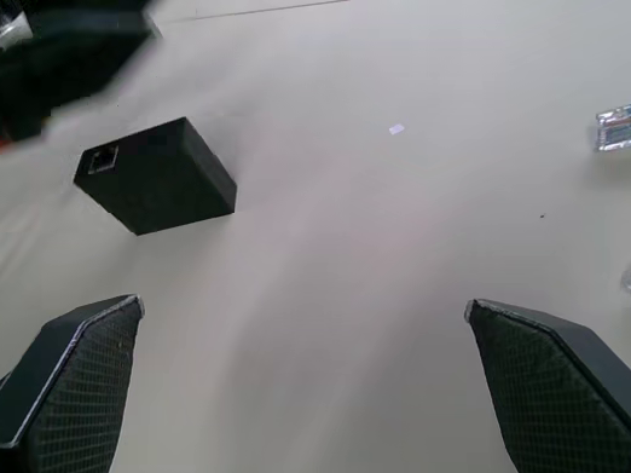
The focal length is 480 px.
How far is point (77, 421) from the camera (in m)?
0.069
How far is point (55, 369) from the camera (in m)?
0.066
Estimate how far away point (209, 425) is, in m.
0.153
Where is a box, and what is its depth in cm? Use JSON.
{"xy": [157, 177], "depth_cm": 19.7}
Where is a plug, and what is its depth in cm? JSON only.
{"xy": [630, 120], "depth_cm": 14.1}
